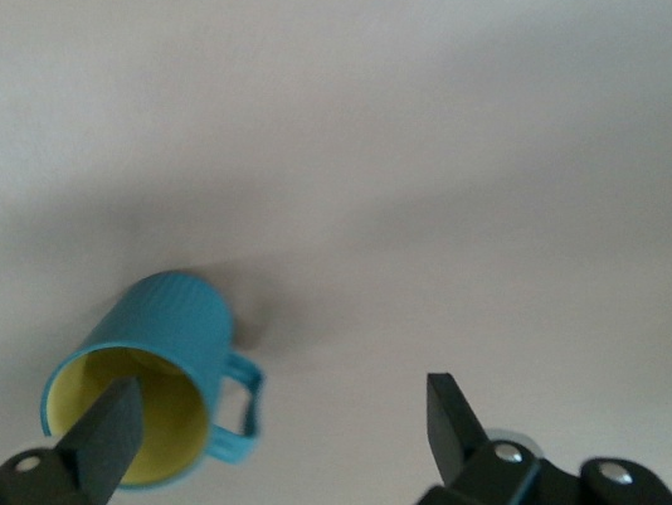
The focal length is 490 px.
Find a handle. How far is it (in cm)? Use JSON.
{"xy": [230, 447], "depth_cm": 23.5}
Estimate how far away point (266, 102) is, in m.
0.285
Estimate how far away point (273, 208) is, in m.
0.299
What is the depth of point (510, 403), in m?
0.339
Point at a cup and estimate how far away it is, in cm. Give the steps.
Pixel: (166, 334)
Edge pixels: (94, 328), (237, 461)
Size in the image = sqrt((237 - 94)^2 + (461 - 328)^2) = 195 px
True size: about 9.4 cm
Depth = focal length * true size / size in the image = 490 * 9.4 / 195 = 23.6 cm
